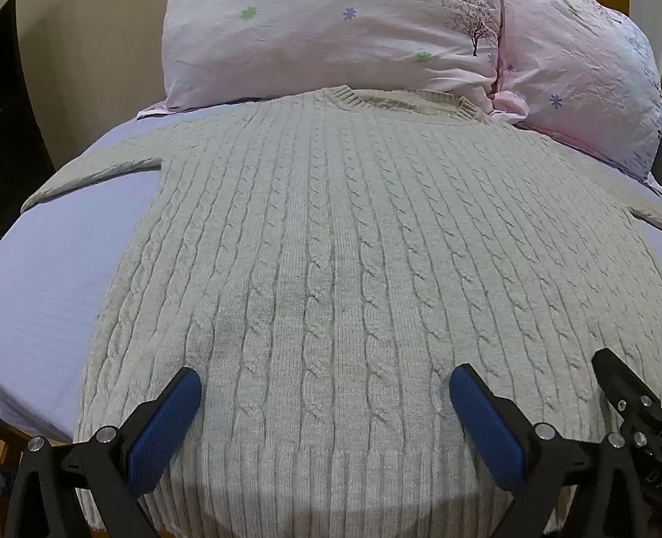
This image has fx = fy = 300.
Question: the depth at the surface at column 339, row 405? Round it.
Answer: 10 centimetres

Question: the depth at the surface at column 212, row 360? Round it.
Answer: 11 centimetres

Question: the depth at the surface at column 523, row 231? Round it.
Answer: 18 centimetres

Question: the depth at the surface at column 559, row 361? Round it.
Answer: 11 centimetres

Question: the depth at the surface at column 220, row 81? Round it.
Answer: 35 centimetres

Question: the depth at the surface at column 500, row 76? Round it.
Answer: 38 centimetres

